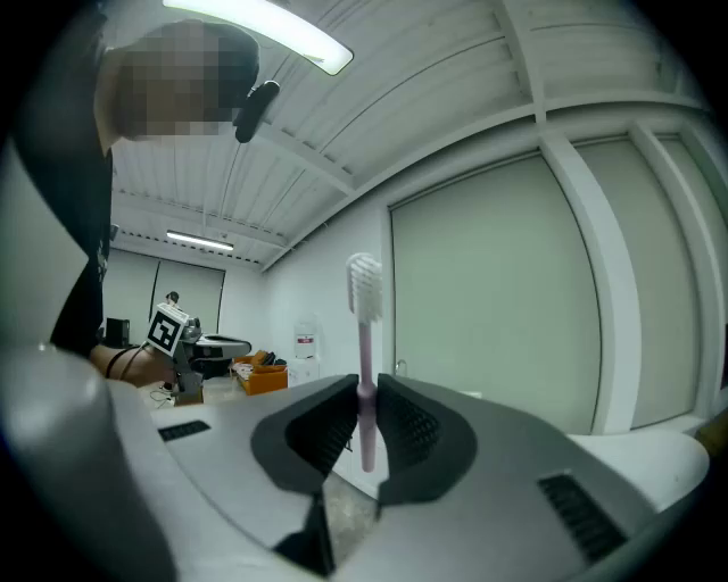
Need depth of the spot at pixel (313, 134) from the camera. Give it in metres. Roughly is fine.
1.2 m

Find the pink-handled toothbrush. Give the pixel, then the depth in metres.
(365, 340), 0.1 m

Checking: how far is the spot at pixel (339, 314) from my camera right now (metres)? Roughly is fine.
1.9 m

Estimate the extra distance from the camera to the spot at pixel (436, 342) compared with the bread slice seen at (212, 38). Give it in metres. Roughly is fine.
Not in the image

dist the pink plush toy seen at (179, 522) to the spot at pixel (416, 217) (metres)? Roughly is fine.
Pink plush toy not found

